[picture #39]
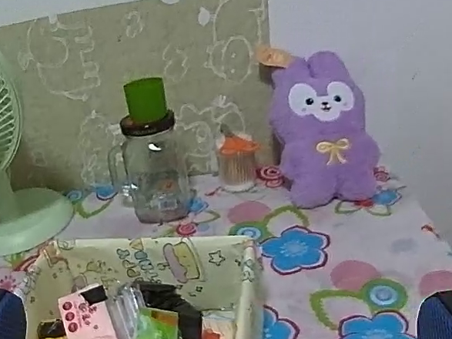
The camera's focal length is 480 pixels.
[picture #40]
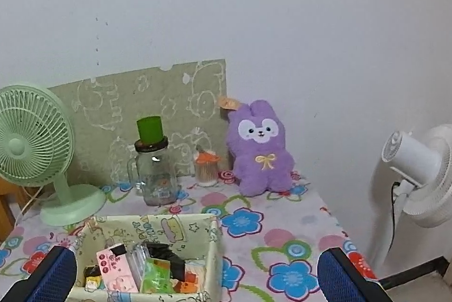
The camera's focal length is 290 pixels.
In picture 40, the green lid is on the left.
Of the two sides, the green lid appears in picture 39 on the left.
